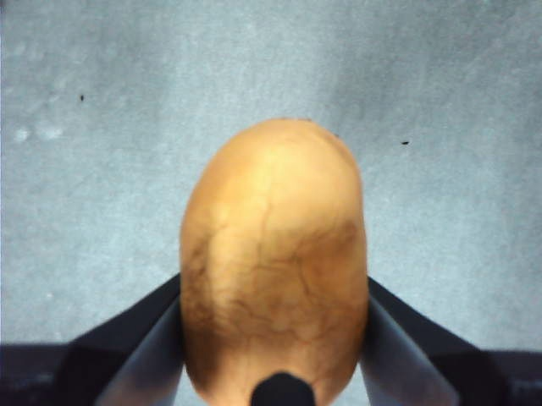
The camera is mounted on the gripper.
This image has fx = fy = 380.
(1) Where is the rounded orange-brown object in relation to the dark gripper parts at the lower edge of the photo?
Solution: It is between the dark gripper parts on the left and right.
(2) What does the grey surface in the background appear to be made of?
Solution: It appears to be made of a hard material such as concrete or stone, although the photo does not make this certain.
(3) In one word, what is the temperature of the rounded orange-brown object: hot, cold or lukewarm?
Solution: Unknown
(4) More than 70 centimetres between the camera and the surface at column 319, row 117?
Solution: no
